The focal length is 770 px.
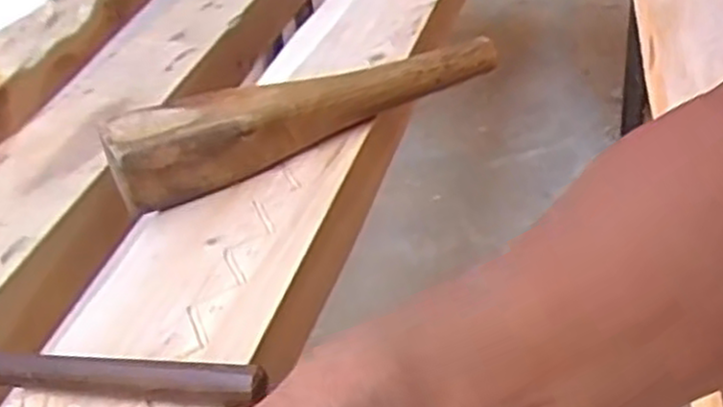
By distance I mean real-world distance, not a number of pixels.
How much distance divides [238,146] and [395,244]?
3.125 ft

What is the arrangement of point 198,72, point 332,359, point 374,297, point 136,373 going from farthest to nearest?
point 374,297
point 198,72
point 136,373
point 332,359

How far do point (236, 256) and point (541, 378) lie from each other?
0.256 metres

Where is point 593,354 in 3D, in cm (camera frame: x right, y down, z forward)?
(6.4, 4.2, 21.2)

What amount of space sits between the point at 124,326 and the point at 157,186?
102mm

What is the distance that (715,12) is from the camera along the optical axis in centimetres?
66.9

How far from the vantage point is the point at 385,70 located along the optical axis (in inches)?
20.90

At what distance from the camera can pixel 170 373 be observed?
0.336 meters

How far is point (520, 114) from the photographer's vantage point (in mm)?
1736

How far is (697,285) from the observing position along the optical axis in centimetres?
24.1

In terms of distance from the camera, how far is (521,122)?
1711 mm

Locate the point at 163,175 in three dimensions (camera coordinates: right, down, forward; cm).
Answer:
(-11.7, -1.7, 45.4)

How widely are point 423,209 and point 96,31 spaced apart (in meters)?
0.815

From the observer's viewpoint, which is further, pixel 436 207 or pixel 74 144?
pixel 436 207

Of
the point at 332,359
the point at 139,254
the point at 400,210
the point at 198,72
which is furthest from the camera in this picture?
the point at 400,210

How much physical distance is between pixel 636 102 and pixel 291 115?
1.296 metres

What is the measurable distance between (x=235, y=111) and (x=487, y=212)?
1.080 metres

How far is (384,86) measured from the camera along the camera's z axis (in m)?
0.528

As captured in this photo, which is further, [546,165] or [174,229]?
[546,165]

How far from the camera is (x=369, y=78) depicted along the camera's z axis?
53.1cm

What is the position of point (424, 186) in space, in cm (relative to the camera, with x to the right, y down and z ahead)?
(13.1, -3.5, 160.5)

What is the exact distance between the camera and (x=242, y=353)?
37.4 centimetres
